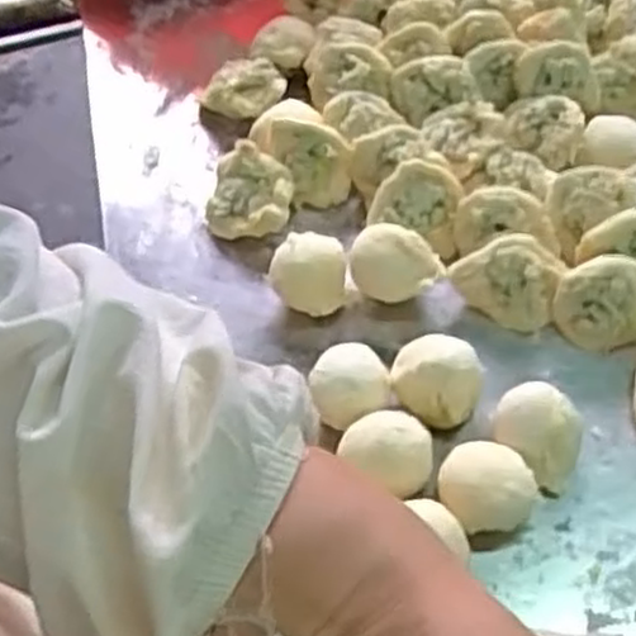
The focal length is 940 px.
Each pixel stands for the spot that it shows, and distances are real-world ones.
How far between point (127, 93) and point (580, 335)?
1.246 ft

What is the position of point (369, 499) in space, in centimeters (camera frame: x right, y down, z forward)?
(1.4, 4.9, 25.4)

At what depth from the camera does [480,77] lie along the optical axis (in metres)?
0.617

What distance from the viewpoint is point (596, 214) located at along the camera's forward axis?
1.765 ft

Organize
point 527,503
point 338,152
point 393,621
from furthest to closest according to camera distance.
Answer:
point 338,152
point 527,503
point 393,621

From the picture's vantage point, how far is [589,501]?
1.529ft

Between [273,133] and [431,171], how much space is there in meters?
0.104

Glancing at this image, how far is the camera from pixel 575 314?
0.514 m

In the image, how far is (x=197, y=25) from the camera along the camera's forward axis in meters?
0.705

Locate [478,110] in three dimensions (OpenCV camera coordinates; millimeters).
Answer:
(101, -130, 580)

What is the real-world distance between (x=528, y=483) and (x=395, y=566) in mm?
213

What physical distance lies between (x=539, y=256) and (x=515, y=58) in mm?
157

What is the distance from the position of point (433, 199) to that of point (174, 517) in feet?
1.190

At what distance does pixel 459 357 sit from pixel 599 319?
92mm

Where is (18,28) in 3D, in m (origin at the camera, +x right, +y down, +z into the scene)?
(-0.610, -0.594, 1.940)

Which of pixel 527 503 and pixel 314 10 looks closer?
pixel 527 503

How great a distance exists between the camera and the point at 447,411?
0.477 metres

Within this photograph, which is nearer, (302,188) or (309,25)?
(302,188)

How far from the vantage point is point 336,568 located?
24.2 cm

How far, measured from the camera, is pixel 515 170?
560 mm

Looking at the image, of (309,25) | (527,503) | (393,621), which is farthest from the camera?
(309,25)

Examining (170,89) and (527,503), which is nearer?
(527,503)

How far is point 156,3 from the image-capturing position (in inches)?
28.57
